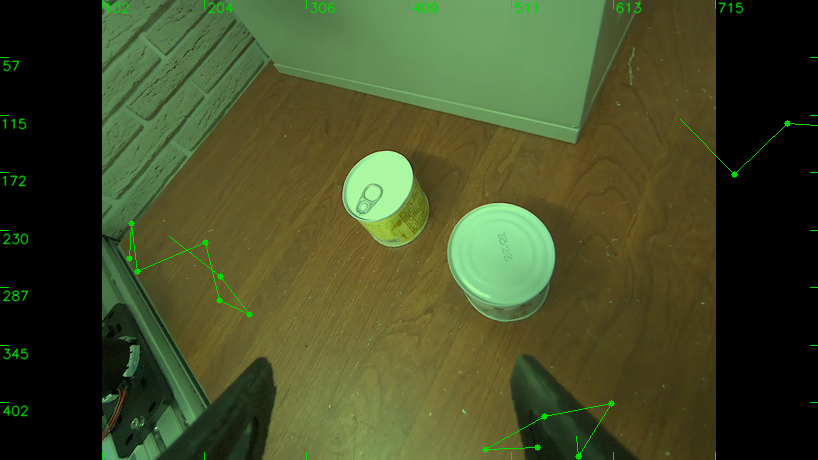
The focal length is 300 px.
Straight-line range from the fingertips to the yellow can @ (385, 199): 8 inches.
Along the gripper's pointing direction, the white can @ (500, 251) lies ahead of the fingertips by 5 inches.
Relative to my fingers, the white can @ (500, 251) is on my right.
